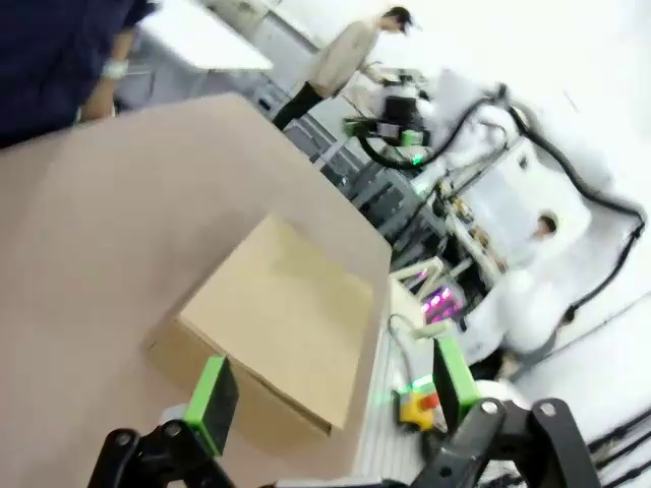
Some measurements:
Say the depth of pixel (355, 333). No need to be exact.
roughly 45 centimetres

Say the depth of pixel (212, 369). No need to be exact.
roughly 13 centimetres

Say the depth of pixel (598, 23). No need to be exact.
roughly 256 centimetres

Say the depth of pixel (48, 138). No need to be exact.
roughly 37 centimetres

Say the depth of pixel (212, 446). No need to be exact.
roughly 11 centimetres

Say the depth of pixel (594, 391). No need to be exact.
roughly 201 centimetres

